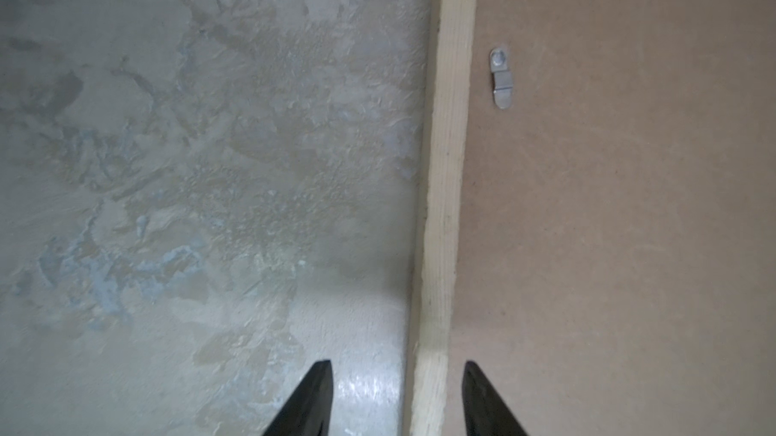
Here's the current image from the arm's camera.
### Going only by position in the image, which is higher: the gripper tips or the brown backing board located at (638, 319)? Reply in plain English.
In the image, the brown backing board located at (638, 319) appears higher than the gripper tips.

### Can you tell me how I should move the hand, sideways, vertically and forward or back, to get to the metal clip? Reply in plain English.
51 mm right, 81 mm up and 80 mm forward from the fingertips.

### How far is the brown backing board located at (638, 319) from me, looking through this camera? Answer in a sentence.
The brown backing board located at (638, 319) sits about 141 mm away.

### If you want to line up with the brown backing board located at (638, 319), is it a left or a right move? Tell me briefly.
Right for the brown backing board located at (638, 319).

